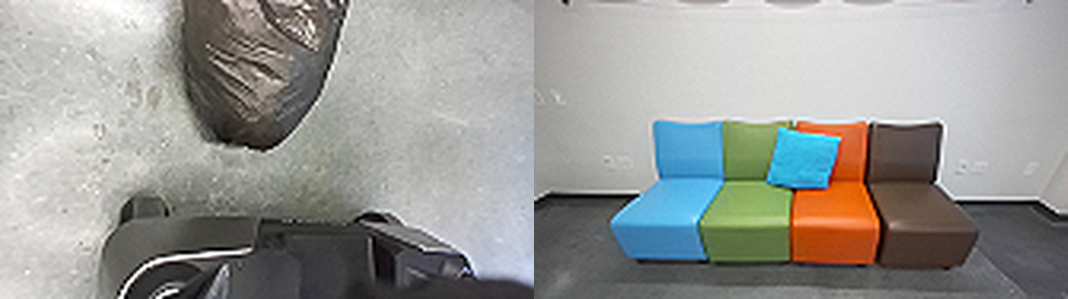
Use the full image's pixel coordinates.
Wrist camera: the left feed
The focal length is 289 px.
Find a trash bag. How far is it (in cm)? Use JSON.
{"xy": [258, 74], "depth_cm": 45.2}
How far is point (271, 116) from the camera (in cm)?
50.0
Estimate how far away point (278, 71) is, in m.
0.454
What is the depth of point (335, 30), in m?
0.501
